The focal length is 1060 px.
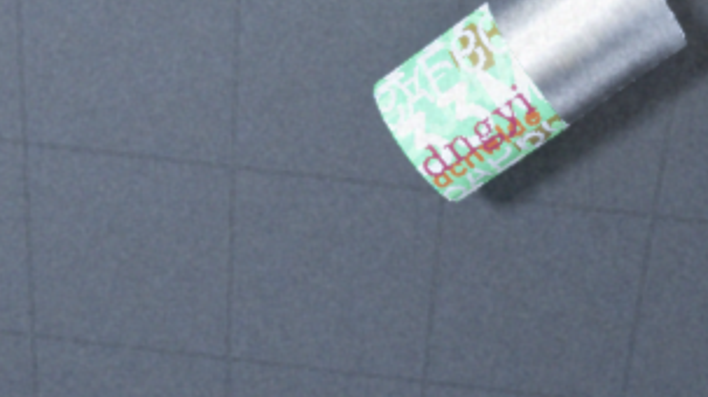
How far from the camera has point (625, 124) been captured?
202 mm

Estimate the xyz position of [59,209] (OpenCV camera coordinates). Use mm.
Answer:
(-60, 2, 226)

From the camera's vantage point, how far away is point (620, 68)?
0.177 meters

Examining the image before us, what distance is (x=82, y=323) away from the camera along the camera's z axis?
0.232 meters

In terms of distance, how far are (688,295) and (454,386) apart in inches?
2.07

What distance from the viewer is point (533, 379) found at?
21.9 centimetres

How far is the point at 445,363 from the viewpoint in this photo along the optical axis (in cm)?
22.1

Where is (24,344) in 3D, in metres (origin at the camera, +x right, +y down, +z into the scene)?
(-0.070, 0.032, 0.236)

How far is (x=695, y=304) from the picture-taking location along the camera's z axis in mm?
209

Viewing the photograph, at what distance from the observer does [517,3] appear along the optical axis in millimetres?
179

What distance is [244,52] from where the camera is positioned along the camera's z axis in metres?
0.210
